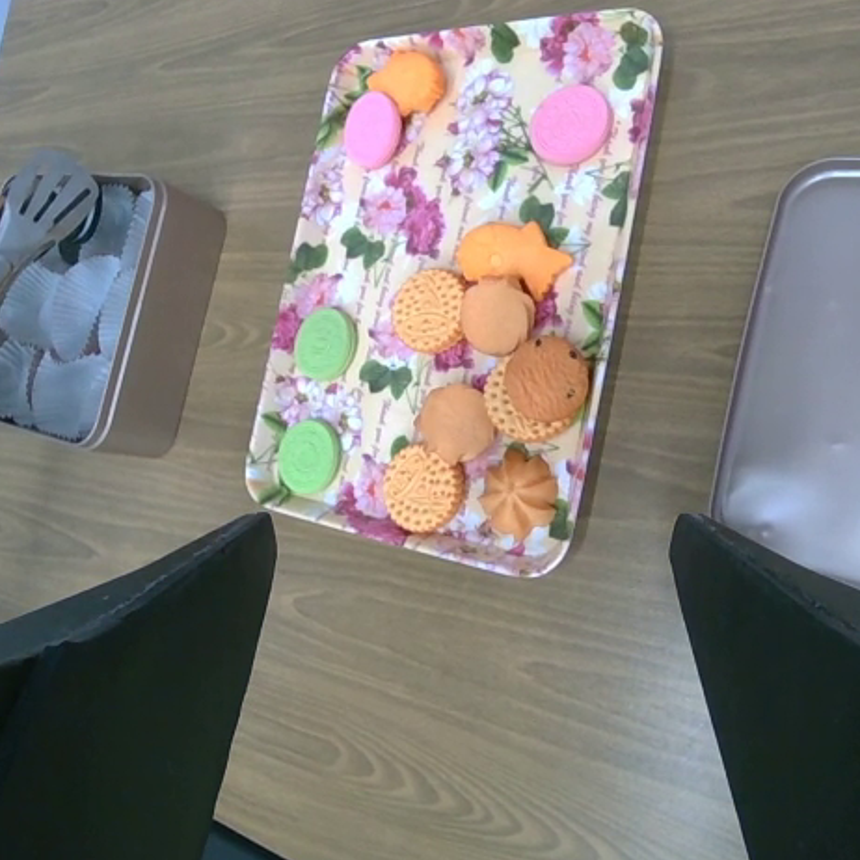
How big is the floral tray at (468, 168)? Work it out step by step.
Real span ≈ 29.8 cm
Edges: (399, 544), (510, 23)
Span in pixels = sqrt((510 - 399)^2 + (544 - 23)^2) = 533 px
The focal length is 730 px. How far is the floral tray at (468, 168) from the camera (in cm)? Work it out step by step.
Depth = focal length * real span / span in pixels = 730 * 29.8 / 533 = 40.8 cm
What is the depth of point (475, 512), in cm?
38.5
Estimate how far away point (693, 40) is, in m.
0.369
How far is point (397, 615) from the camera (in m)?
0.403
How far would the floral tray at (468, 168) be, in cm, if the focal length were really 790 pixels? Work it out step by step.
Depth = focal length * real span / span in pixels = 790 * 29.8 / 533 = 44.2 cm
